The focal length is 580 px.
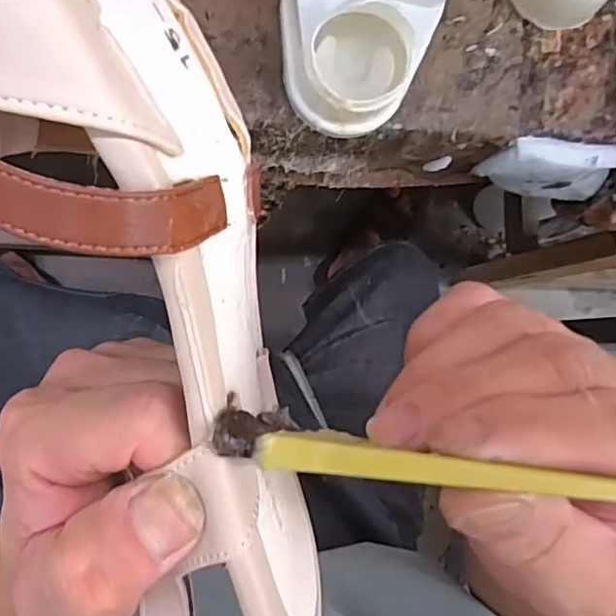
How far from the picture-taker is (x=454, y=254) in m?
1.150

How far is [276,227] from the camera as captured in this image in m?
1.093

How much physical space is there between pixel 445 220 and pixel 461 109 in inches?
29.70

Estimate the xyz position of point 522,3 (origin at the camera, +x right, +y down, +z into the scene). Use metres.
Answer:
(0.152, -0.229, 0.464)

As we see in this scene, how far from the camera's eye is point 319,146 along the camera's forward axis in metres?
0.455

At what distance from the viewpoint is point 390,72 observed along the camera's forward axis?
0.408 meters

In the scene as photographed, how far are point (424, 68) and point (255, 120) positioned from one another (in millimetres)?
129

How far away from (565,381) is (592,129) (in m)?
0.374

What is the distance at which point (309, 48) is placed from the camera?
1.250 ft

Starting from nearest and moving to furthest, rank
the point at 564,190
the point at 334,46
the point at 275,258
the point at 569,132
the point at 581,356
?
the point at 581,356, the point at 334,46, the point at 569,132, the point at 564,190, the point at 275,258

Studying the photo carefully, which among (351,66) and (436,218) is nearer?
(351,66)

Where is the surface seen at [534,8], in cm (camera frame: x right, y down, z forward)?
(15.9, -22.4, 46.3)

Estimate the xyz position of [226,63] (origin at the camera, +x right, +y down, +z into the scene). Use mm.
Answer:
(-62, -177, 405)

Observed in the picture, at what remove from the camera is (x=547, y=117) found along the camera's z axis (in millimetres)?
462

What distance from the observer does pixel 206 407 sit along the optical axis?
13.1 centimetres

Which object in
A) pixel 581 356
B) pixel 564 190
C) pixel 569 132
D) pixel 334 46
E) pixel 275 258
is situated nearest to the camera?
pixel 581 356

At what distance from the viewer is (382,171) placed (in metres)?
0.531

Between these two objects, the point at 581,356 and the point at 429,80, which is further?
the point at 429,80

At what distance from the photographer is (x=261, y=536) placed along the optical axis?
5.88 inches

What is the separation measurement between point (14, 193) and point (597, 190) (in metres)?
0.513

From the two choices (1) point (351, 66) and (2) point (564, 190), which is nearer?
(1) point (351, 66)

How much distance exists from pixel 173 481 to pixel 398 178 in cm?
45.3

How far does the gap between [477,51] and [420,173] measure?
109mm
